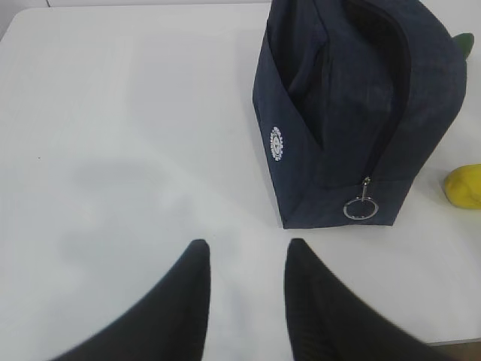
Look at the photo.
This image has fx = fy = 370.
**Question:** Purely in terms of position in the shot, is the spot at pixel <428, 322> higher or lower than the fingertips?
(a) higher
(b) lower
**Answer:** (b) lower

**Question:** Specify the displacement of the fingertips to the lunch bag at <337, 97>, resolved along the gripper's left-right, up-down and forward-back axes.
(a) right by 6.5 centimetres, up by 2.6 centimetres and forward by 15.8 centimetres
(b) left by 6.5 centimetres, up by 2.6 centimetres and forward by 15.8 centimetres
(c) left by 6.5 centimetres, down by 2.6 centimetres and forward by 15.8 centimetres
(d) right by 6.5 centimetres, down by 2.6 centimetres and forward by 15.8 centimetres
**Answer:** (a) right by 6.5 centimetres, up by 2.6 centimetres and forward by 15.8 centimetres

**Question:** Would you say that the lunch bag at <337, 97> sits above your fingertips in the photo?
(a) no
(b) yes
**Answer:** (b) yes

